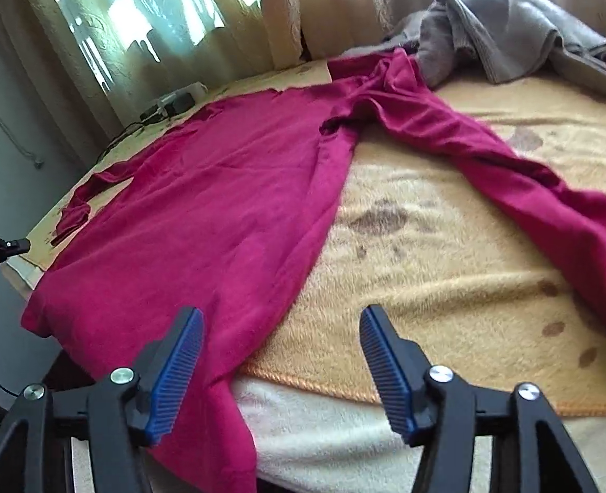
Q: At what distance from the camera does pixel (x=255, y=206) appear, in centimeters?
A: roughly 27.7 cm
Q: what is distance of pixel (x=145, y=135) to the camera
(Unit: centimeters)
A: roughly 69.7 cm
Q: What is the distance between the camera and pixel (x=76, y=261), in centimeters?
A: roughly 32.1 cm
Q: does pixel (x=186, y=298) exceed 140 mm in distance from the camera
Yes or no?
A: yes
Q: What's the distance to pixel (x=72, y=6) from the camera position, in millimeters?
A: roughly 560 mm
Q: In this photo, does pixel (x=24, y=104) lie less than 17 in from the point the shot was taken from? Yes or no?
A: no
